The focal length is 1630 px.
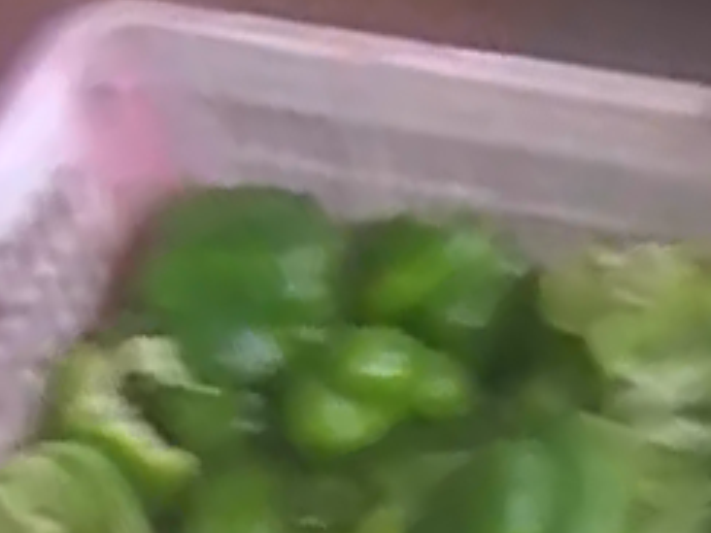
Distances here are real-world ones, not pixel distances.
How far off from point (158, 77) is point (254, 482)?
0.185m

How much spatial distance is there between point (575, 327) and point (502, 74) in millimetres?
112

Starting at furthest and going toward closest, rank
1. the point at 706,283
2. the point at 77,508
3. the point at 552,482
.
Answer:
the point at 77,508
the point at 706,283
the point at 552,482

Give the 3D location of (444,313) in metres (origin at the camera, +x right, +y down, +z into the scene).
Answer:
(0.041, 0.021, 0.739)

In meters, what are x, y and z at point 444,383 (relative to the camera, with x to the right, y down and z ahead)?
(0.037, 0.049, 0.679)

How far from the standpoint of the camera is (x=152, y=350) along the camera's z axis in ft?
2.401

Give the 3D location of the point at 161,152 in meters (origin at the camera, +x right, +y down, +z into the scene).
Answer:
(-0.089, -0.052, 0.755)

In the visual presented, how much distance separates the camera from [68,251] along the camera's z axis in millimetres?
745

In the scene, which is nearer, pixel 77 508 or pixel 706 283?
pixel 706 283

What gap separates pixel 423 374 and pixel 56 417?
16.3cm

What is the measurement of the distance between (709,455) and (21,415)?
0.992ft

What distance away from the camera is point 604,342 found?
64.7cm

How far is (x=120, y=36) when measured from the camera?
717 millimetres

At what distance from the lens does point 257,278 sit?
0.740 meters

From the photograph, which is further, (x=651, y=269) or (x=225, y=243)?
(x=225, y=243)

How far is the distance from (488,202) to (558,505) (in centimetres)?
20.4

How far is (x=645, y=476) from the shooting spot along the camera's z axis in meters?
0.632

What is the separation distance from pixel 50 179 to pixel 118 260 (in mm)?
55

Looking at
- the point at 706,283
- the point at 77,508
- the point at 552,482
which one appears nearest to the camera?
the point at 552,482

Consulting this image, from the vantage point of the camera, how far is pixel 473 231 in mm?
726

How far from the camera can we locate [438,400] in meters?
0.677

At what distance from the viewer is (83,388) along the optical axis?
0.720 m
